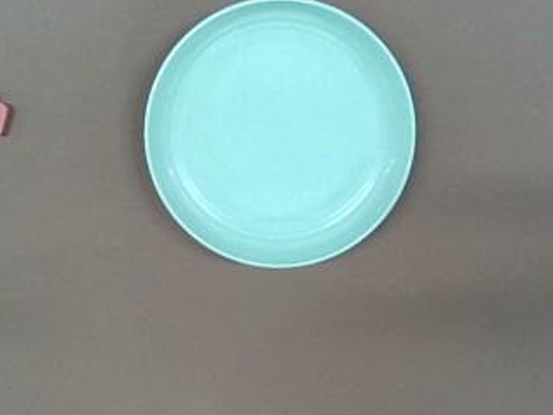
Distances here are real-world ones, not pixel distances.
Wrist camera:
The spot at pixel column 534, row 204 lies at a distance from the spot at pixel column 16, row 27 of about 42 centimeters.
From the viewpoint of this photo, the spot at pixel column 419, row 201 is 54 centimeters away.
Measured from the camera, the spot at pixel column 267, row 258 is 53 centimeters away.
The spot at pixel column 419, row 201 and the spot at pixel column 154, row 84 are 22 centimeters apart.
